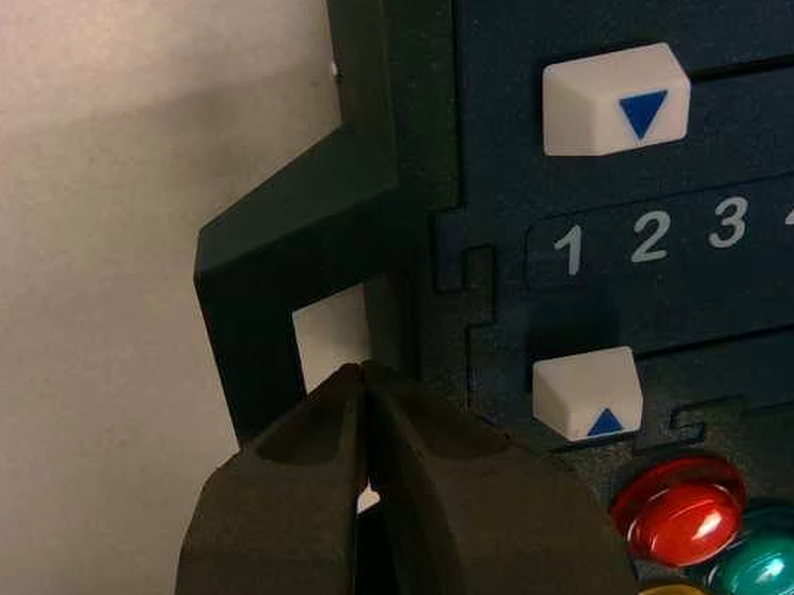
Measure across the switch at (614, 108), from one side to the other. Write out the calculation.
Actual size ≈ 1.6 cm
Opposite edges: (604, 54), (623, 150)
Size in the image = √((623 − 604)² + (150 − 54)²) = 98 px
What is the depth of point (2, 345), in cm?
20.3
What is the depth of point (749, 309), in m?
0.129
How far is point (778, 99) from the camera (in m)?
0.108
